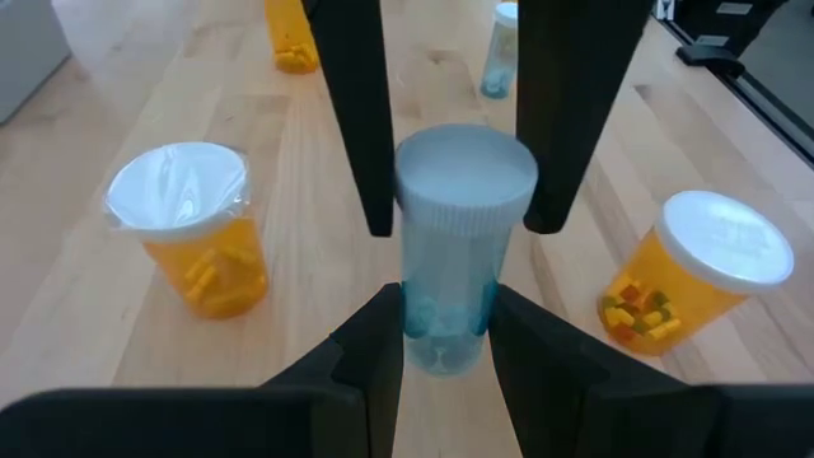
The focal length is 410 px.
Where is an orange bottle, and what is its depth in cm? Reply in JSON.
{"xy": [204, 229], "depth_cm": 13.5}
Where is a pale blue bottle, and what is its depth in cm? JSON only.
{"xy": [448, 248], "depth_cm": 7.4}
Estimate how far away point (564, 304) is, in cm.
20.2
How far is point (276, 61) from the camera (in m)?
0.316
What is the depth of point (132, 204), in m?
0.136
